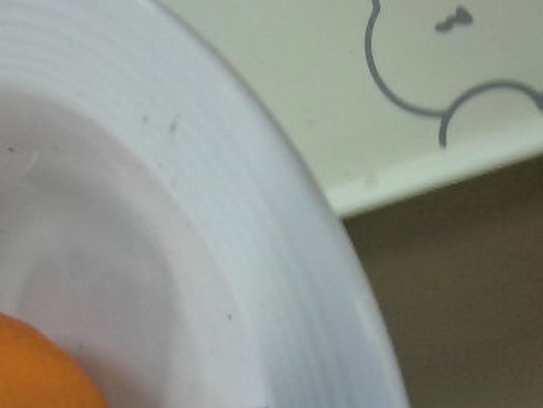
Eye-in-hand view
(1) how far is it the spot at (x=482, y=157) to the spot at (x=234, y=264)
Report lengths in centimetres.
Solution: 11.7
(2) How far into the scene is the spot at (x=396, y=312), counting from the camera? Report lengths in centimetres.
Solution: 23.2
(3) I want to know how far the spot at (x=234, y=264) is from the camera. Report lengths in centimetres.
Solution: 11.8
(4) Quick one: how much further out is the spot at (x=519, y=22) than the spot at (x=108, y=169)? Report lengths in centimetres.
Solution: 5.0
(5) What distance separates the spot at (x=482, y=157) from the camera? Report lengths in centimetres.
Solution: 21.0
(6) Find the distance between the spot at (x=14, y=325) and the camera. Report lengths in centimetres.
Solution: 17.4
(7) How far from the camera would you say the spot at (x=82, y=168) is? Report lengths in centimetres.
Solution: 15.6
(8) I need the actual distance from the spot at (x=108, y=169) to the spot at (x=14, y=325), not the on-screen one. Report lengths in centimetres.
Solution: 5.2
